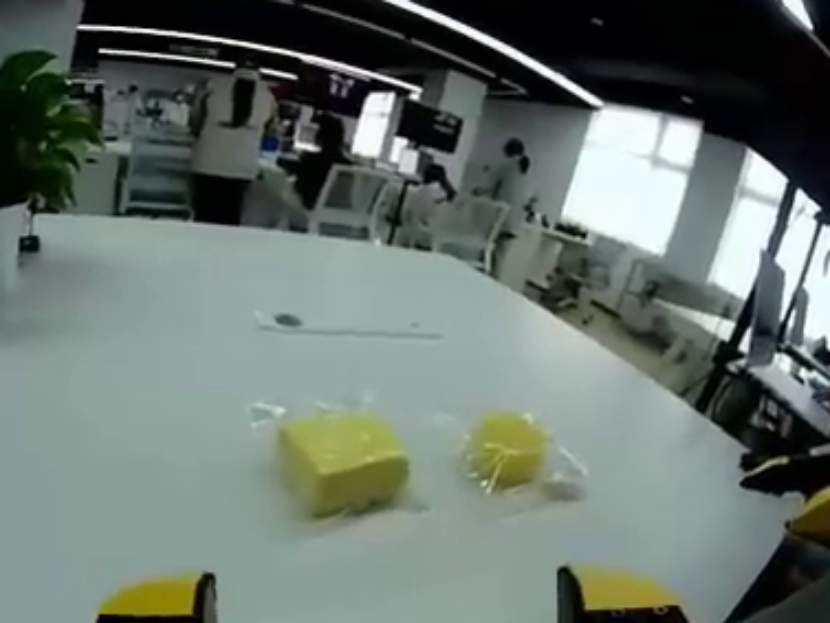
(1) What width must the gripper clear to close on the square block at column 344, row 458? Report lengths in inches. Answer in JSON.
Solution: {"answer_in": 4}
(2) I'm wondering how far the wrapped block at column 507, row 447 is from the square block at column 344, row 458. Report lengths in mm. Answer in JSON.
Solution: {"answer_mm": 166}
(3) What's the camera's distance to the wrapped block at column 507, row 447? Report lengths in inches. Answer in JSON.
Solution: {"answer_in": 17}
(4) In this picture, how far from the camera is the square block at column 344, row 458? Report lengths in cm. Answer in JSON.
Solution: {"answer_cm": 34}
